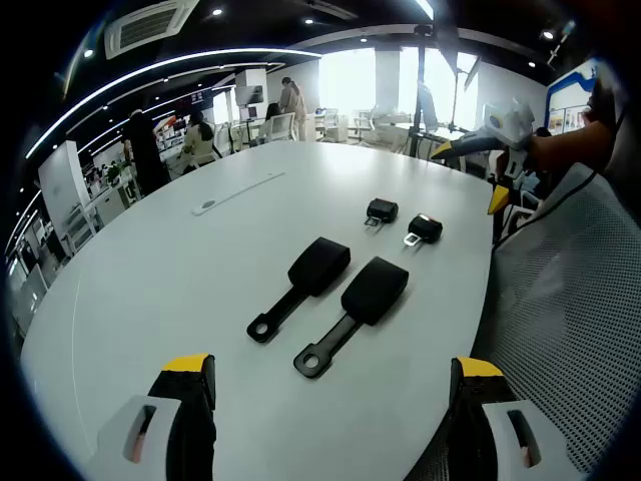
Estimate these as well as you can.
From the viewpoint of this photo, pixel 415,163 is 69.8 cm away.
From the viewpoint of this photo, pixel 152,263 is 30.7 cm away.
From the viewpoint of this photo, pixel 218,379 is 16.9 cm away.
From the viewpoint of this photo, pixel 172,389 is 5.8 cm away.
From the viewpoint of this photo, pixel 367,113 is 328.8 cm away.
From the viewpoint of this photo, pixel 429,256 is 30.5 cm away.
